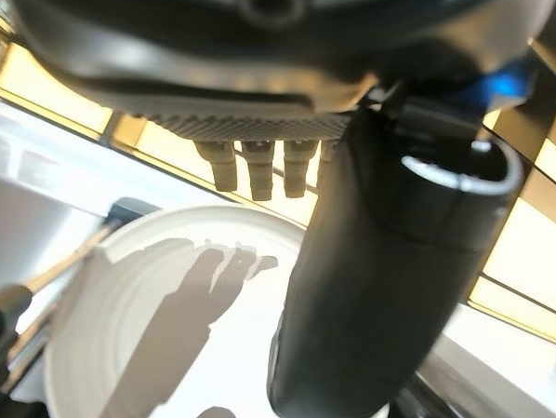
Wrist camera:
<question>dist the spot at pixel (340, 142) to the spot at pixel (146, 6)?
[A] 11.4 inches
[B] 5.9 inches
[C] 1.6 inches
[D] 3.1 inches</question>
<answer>C</answer>
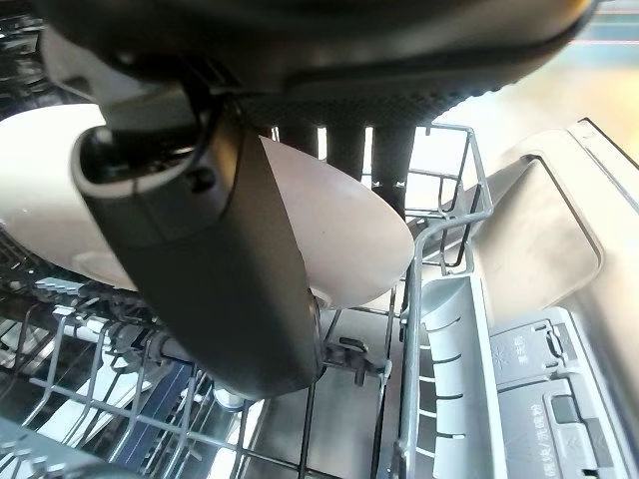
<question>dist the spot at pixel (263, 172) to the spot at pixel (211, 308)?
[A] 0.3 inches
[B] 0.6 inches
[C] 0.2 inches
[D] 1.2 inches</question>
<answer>D</answer>
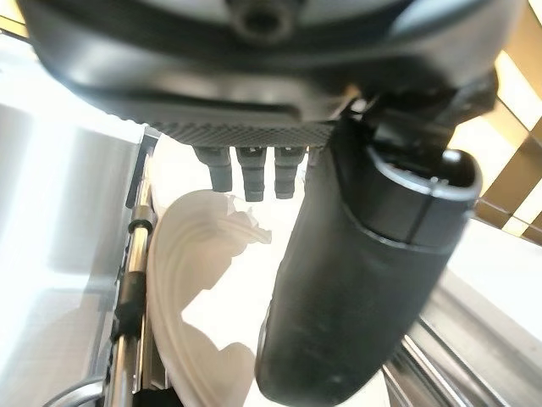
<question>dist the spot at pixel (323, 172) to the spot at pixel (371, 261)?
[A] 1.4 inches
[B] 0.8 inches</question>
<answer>B</answer>
